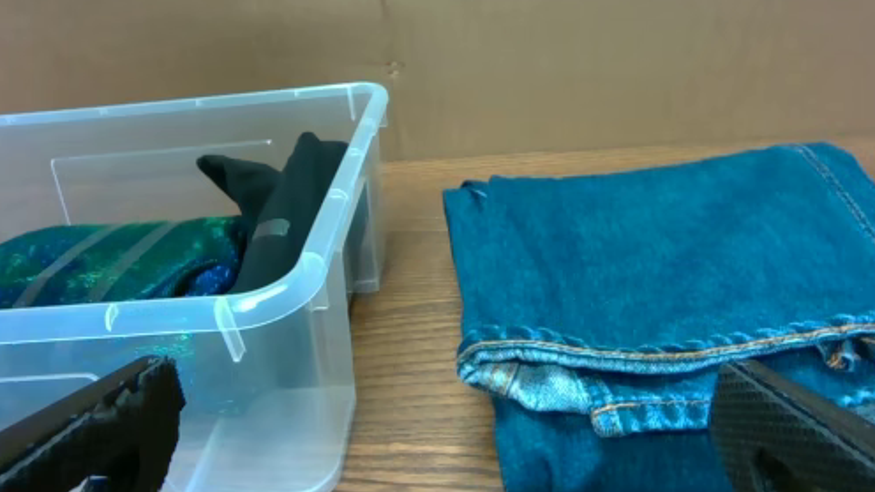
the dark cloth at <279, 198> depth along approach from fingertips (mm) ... 252
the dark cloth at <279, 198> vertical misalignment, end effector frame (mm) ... 90 down
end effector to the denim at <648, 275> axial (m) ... 0.211
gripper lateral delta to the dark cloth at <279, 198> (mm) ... 106 left
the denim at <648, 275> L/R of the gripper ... right
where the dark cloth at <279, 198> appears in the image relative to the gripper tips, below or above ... above
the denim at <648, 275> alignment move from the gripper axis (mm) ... 118 right and 120 down
